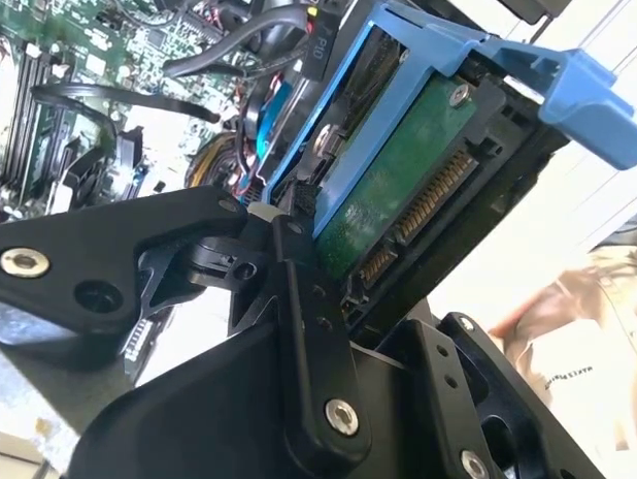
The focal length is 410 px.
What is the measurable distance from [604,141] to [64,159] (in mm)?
407

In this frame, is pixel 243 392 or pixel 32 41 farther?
pixel 32 41

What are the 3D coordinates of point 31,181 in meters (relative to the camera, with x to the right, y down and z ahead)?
(-0.261, -0.053, 0.364)

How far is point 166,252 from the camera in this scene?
92 mm

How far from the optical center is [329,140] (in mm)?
156

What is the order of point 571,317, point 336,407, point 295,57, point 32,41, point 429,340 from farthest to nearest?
point 571,317 → point 32,41 → point 295,57 → point 429,340 → point 336,407

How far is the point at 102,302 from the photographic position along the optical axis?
0.066m

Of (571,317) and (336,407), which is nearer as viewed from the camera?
(336,407)

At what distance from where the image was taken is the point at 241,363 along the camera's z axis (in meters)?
0.072

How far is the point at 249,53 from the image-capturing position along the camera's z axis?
0.319m

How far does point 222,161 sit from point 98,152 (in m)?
0.126

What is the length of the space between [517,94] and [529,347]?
0.599 meters

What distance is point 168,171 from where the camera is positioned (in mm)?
375

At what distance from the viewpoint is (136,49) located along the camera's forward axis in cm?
31.7

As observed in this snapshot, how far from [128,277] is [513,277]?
473 millimetres

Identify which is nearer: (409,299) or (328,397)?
(328,397)

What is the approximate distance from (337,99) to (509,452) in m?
0.136

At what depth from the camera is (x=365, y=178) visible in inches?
4.69

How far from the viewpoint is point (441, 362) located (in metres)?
0.090

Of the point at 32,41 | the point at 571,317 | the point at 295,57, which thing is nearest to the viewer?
the point at 295,57

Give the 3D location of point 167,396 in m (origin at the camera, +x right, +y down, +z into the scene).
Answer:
(-0.022, 0.023, 0.060)

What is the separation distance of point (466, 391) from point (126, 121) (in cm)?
35.6

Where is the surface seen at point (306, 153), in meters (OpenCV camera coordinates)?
(-0.005, -0.036, 0.171)
